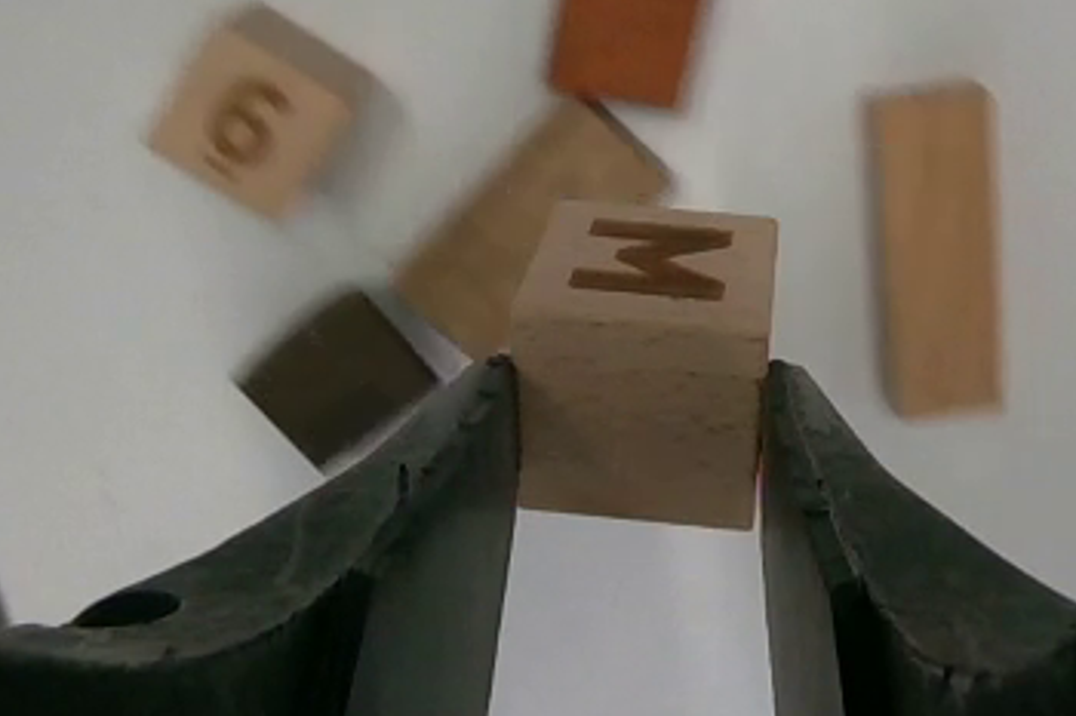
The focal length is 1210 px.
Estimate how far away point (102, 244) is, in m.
0.268
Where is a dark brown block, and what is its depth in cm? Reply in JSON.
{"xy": [339, 376], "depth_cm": 26.2}
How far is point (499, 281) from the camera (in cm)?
26.0
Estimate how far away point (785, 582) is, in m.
0.106
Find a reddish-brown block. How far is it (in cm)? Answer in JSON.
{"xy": [628, 23], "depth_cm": 24.3}
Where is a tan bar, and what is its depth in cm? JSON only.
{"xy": [936, 247], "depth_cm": 26.1}
